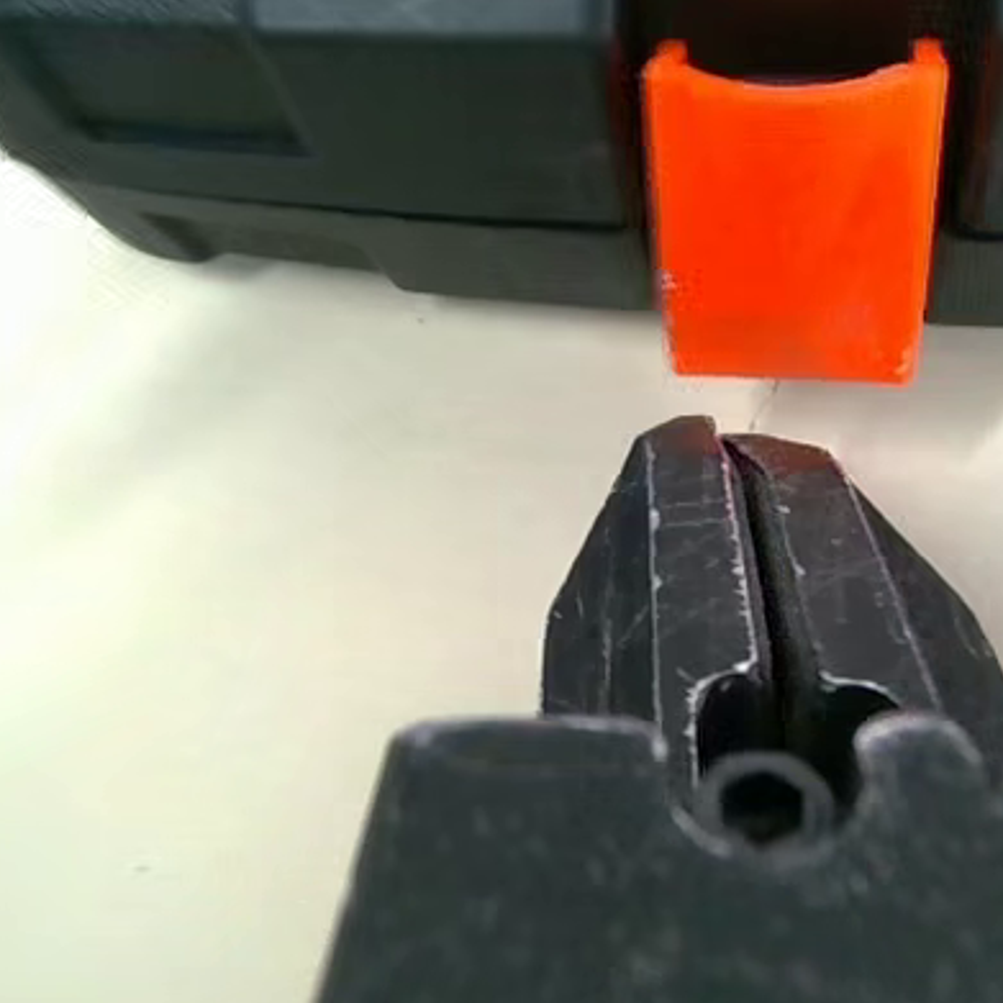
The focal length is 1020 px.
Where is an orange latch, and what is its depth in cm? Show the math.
Location: (791, 191)
Opposite edges: (652, 211), (935, 211)
Size in pixels = 935 - 652 = 283 px
Physical size ≈ 2.6 cm
Distance = focal length · physical size / size in pixels = 1020 · 2.6 / 283 = 9.4 cm
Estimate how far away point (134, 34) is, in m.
0.11
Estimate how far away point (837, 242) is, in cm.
9.6
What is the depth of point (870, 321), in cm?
10.1
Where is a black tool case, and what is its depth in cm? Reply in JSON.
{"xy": [357, 42], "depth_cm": 9.7}
